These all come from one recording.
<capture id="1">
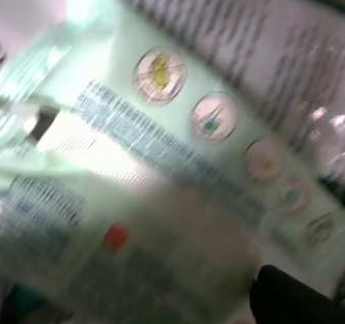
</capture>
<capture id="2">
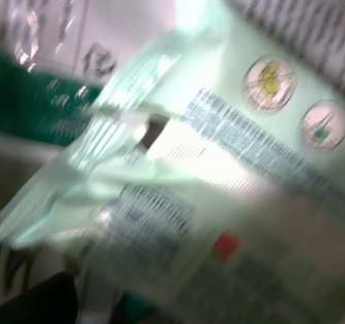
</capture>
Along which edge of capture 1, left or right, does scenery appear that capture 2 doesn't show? right
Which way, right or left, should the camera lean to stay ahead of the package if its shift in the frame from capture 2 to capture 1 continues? left
